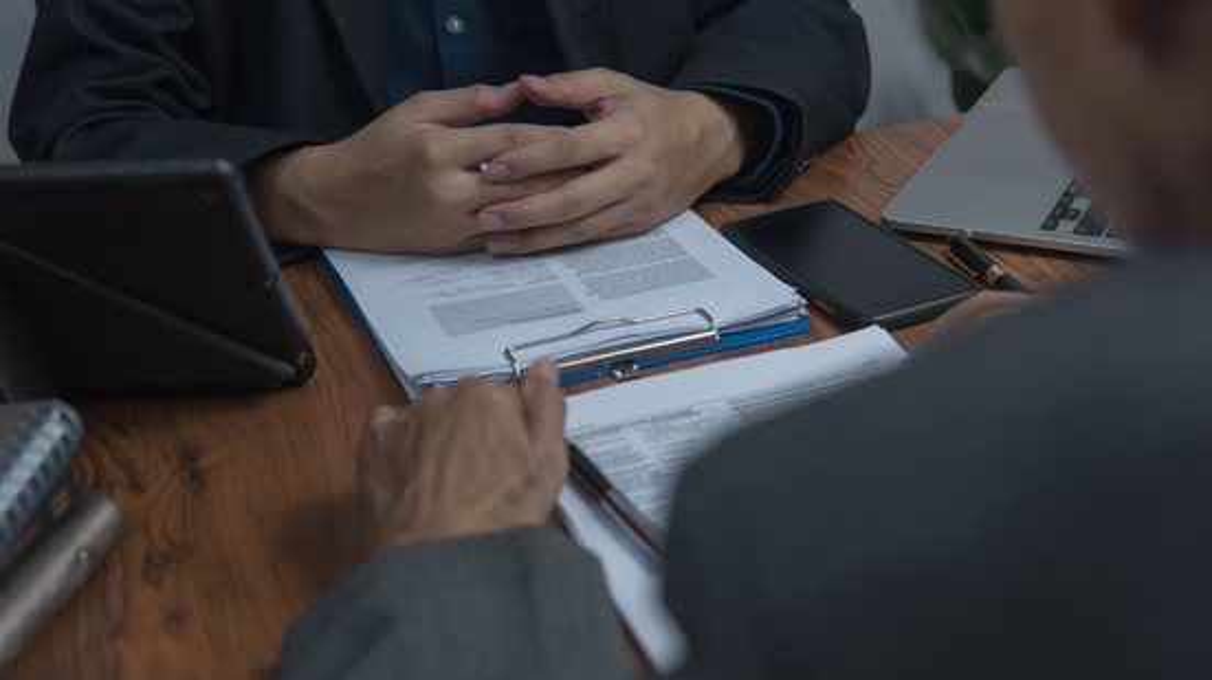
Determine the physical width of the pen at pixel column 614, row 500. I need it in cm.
1 cm

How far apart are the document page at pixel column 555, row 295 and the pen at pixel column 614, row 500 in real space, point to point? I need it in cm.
20 cm

